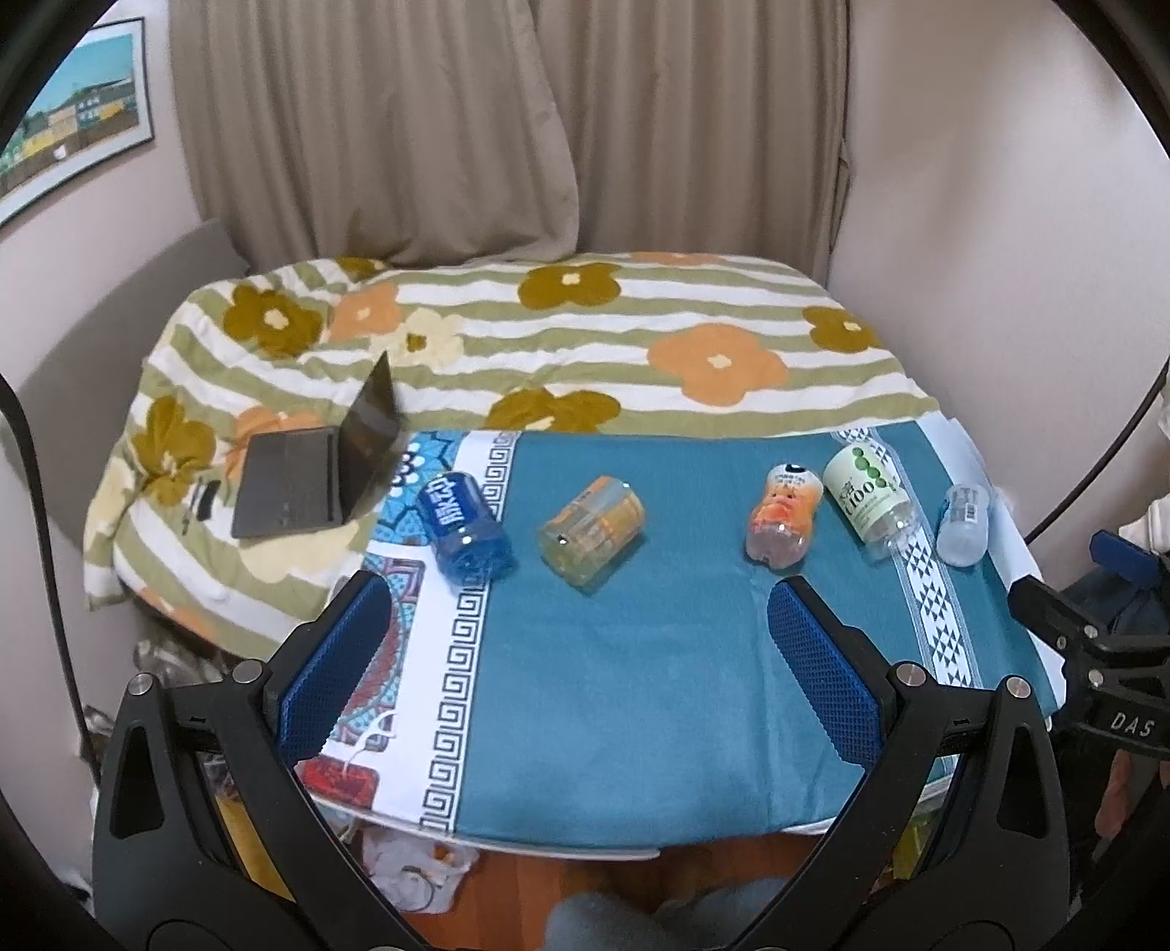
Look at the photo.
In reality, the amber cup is 0.06m wide.
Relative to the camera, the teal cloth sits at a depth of 0.31m.
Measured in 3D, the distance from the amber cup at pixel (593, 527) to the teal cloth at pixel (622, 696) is 0.14m.
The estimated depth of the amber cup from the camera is 0.35m.
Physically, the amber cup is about 0.09m in length.
